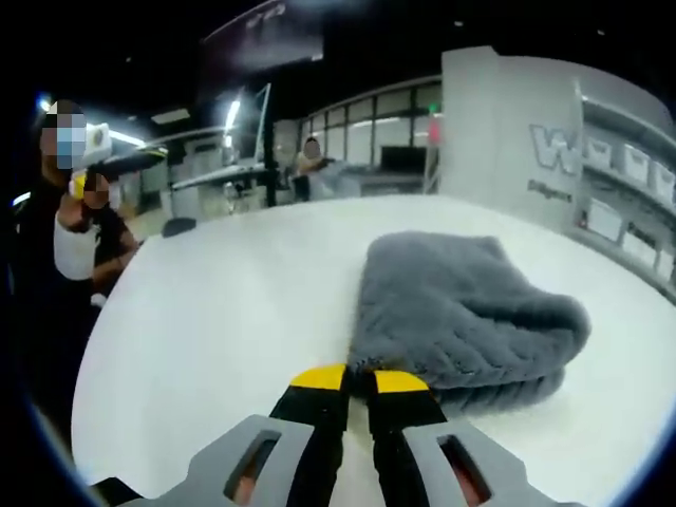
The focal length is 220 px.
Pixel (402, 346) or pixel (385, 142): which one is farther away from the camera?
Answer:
Pixel (385, 142)
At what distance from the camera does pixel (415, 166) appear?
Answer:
112.6 inches
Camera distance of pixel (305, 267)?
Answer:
11.6 inches
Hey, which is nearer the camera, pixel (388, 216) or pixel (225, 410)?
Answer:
Pixel (225, 410)
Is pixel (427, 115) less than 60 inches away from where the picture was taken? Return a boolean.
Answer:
False
